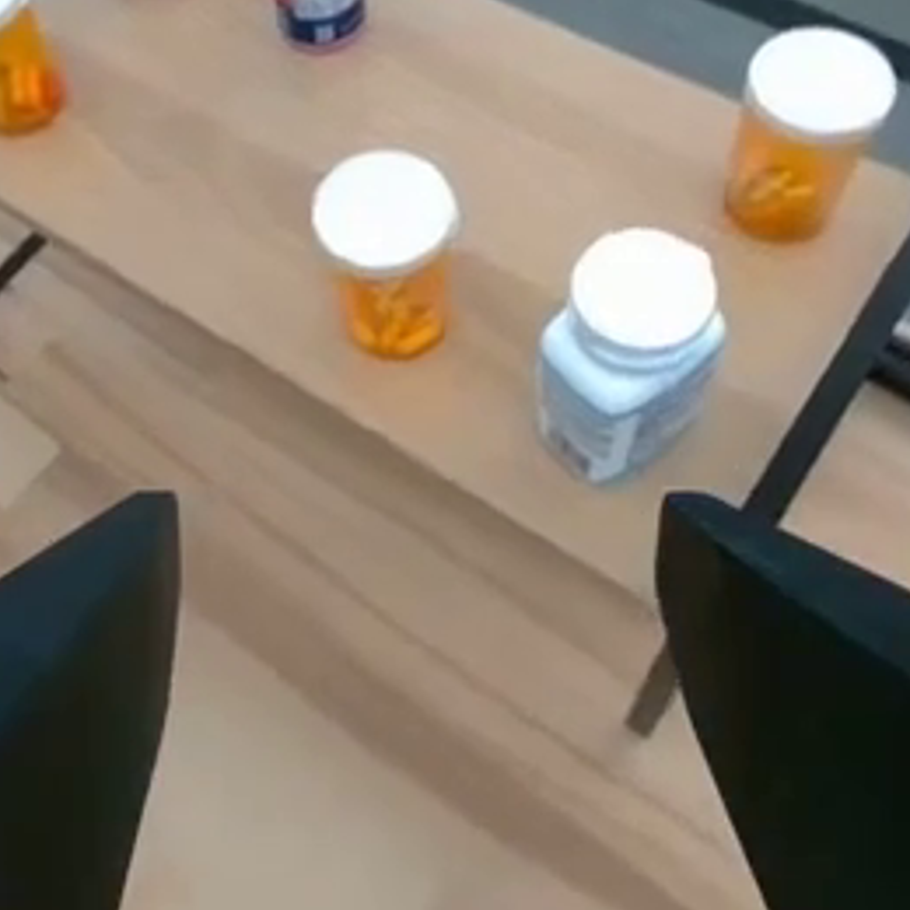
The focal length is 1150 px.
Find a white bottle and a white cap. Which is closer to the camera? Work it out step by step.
White bottle: pixel (638, 330), depth ≈ 31.0 cm
White cap: pixel (383, 215), depth ≈ 36.0 cm
Compare the depths: 31.0 < 36.0
Answer: white bottle
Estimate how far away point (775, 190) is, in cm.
39.1
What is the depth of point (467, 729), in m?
0.48
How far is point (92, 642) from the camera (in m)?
0.08
